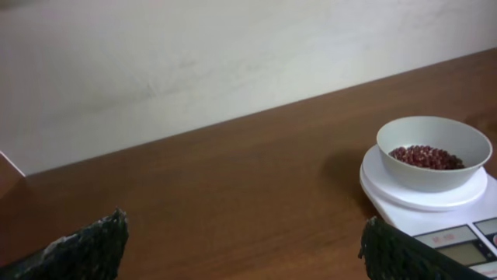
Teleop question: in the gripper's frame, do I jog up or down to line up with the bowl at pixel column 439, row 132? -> You'd move down.
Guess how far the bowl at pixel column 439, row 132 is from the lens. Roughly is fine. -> It's 355mm away.
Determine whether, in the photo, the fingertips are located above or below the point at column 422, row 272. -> The fingertips appear above the point at column 422, row 272 in the photo.
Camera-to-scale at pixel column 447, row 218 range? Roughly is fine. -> 296mm, roughly.
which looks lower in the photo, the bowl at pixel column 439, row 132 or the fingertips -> In the photo, the fingertips appear lower than the bowl at pixel column 439, row 132.
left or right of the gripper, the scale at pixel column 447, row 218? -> Pretty sure it's right.
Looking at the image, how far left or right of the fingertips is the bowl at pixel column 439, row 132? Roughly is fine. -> 271mm to the right.
